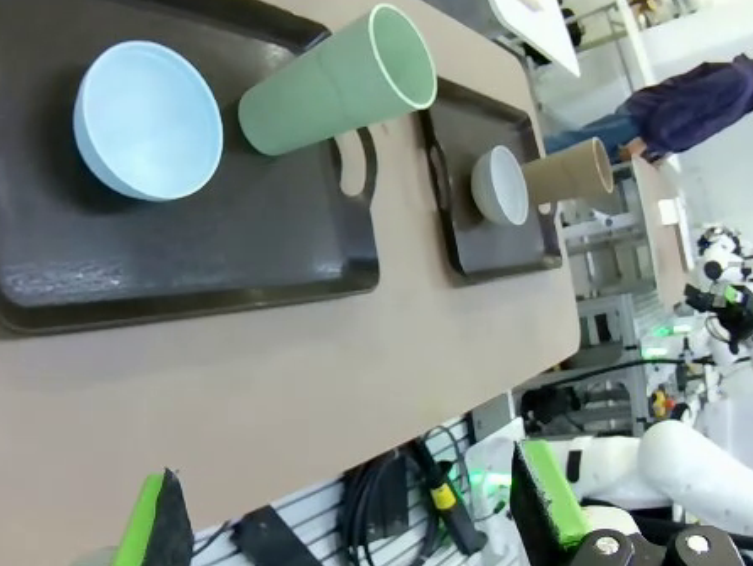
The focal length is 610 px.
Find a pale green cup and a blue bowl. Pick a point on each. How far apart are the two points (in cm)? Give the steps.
Pale green cup: at (367, 75), depth ≈ 45.4 cm
Blue bowl: at (146, 115), depth ≈ 44.1 cm
Difference in the image plane ≈ 17.0 cm
Depth difference = 45.4 − 44.1 = 1.3 cm
Distance = √(difference in the image plane² + depth difference²) = √(17.0² + 1.3²) = 17.0 cm
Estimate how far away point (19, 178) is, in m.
0.389
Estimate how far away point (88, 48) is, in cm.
45.6
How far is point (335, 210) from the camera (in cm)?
67.7
